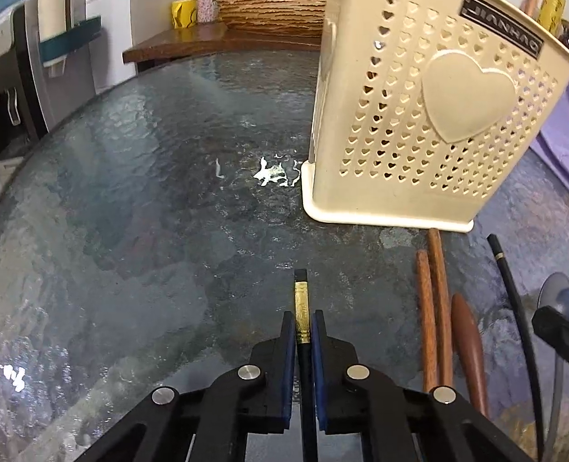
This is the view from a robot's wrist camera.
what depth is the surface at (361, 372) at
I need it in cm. Its depth is about 7.5 centimetres.
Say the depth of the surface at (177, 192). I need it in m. Around 0.185 metres.
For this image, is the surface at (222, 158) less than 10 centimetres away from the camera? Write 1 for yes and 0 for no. 0
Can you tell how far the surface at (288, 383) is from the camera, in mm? The depth is 76 millimetres.
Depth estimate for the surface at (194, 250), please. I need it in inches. That's 6.1 inches.
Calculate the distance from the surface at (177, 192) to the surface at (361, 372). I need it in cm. Close to 16.4 centimetres.
